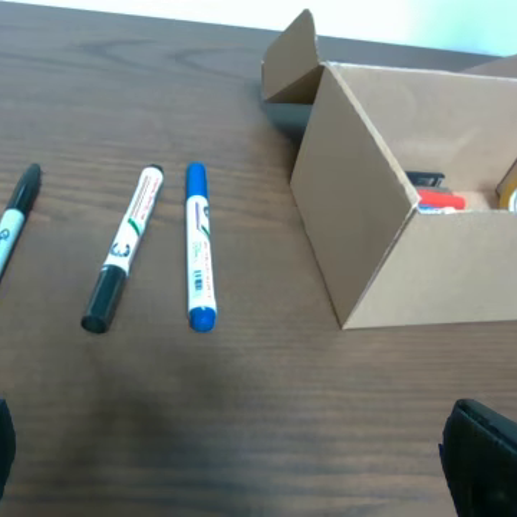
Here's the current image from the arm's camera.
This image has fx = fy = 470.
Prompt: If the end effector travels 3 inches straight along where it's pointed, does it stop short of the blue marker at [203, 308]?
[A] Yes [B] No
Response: [A] Yes

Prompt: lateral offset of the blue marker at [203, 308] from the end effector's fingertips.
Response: left: 0.4 inches

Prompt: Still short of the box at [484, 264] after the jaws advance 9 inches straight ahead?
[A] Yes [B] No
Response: [B] No

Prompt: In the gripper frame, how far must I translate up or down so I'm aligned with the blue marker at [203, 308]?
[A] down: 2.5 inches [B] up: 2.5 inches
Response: [A] down: 2.5 inches

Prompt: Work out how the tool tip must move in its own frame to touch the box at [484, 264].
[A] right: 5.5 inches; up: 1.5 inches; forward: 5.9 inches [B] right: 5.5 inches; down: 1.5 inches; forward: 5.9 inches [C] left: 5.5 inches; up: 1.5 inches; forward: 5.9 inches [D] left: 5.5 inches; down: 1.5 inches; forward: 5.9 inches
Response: [B] right: 5.5 inches; down: 1.5 inches; forward: 5.9 inches

